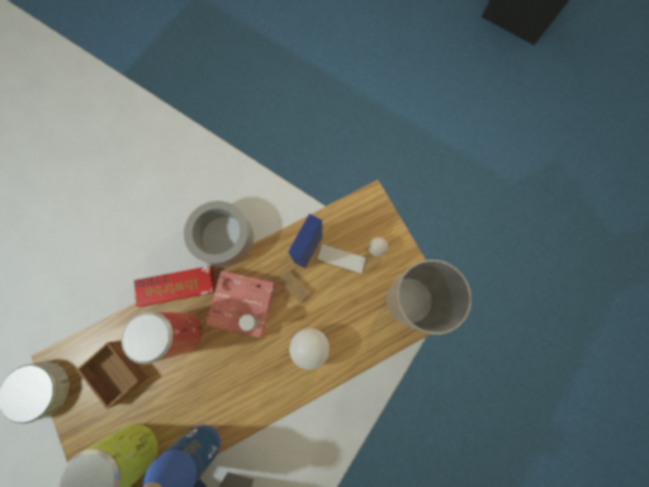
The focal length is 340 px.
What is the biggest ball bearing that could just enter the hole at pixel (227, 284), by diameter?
0.020 metres

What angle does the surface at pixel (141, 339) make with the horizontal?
0 degrees

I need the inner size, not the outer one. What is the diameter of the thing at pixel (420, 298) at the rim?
0.091 metres

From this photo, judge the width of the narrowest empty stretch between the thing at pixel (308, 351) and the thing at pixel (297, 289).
0.044 metres

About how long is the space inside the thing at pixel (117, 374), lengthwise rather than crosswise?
0.073 metres

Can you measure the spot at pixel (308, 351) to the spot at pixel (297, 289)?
0.109 metres

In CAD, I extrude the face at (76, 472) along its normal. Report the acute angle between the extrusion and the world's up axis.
0 degrees

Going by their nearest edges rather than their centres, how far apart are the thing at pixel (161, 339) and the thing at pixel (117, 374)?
0.051 metres

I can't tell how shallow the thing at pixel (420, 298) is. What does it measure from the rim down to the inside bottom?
0.129 metres

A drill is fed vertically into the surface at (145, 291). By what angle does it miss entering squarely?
0 degrees

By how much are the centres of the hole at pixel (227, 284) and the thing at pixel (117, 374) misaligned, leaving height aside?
0.223 metres

